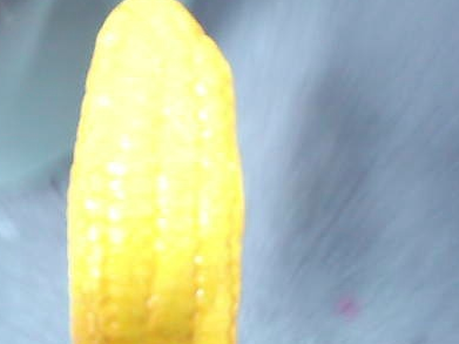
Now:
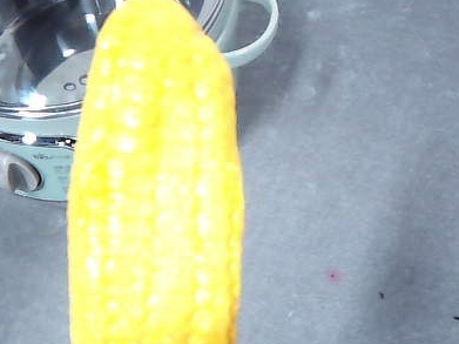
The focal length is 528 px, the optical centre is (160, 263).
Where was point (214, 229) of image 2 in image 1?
moved
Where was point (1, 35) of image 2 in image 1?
out of view
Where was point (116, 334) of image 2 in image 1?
moved
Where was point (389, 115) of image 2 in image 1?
out of view
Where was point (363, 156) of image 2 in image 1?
[414, 95]
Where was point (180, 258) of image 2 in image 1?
moved
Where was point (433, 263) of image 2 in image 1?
out of view
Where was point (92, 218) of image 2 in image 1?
moved
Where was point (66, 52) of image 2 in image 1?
out of view
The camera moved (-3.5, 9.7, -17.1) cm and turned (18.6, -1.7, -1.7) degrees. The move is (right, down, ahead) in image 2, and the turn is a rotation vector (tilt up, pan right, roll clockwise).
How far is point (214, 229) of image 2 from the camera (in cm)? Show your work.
In image 1: it moved, so can't triangulate
Estimated depth ≈ 9.9 cm
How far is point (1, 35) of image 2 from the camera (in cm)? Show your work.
In image 1: out of view, so can't triangulate
Estimated depth ≈ 45.5 cm
